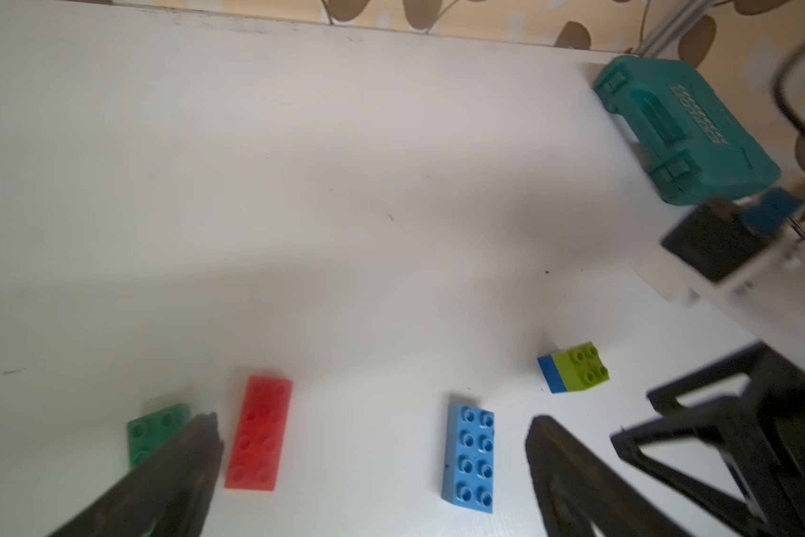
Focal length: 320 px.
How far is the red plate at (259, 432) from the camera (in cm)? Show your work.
Physical size ≈ 3.2 cm
Edge pixels: (236, 429), (283, 437)
Apparent size = sqrt((283 - 236)^2 + (437 - 429)^2) = 48 px
Distance = focal length * physical size / apparent size = 320 * 3.2 / 48 = 21.3 cm
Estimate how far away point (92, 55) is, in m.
0.336
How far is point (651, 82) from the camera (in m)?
0.486
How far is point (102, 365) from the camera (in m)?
0.226
